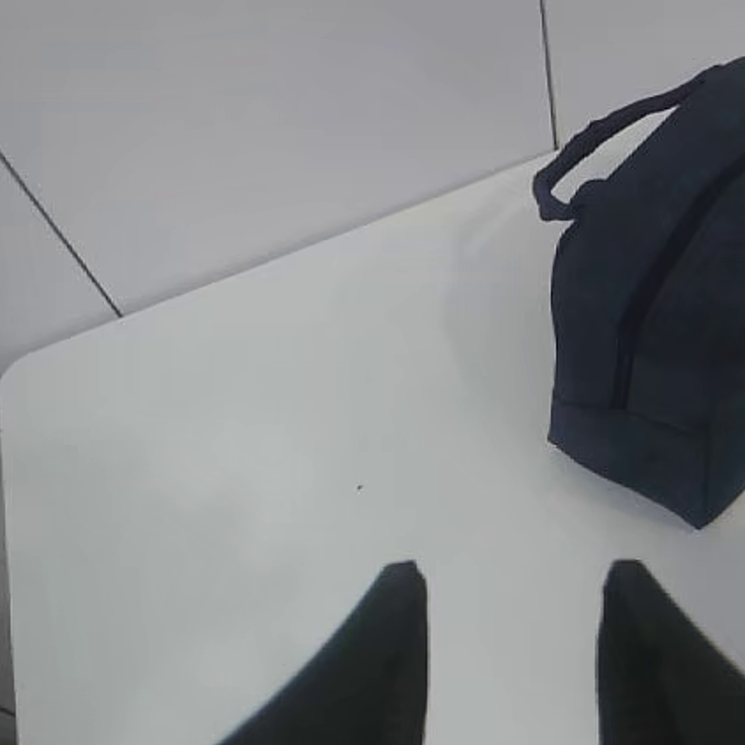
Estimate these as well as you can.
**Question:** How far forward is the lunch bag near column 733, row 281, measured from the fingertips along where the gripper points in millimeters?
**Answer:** 331 millimeters

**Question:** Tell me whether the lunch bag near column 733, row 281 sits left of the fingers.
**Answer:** no

